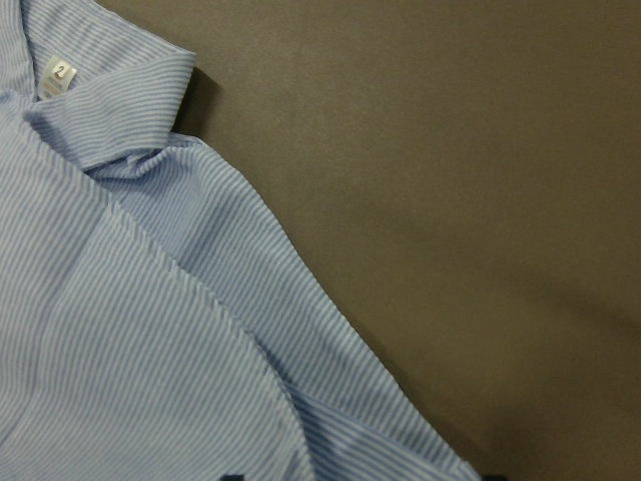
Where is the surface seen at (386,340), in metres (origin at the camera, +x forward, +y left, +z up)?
(0.168, -0.023, -0.037)

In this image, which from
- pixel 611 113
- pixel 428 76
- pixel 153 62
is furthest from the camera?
pixel 153 62

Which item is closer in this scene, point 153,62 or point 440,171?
point 440,171

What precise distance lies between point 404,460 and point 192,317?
0.091 metres

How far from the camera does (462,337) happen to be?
0.525 ft

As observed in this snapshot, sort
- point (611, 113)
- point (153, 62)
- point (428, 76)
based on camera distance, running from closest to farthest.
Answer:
point (611, 113), point (428, 76), point (153, 62)

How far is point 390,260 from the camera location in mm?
174

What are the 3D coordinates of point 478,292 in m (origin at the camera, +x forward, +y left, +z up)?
(0.162, -0.055, -0.019)

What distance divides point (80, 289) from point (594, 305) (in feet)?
0.623

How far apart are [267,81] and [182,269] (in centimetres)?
9.2

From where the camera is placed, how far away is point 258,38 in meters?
0.217

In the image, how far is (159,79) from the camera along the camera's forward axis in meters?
0.209

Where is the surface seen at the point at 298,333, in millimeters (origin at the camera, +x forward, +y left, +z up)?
(175, 9, -36)

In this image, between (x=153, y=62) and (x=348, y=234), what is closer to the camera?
(x=348, y=234)

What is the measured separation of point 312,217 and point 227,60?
9.2 centimetres

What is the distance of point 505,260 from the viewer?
6.34 inches

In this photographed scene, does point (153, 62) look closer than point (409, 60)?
No

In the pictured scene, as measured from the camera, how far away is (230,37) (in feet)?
0.731

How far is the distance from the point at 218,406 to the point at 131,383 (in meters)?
0.039

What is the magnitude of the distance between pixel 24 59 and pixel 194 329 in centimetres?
19.8

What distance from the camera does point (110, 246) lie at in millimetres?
191

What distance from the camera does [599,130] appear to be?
0.526 feet

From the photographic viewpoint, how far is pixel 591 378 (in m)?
0.145
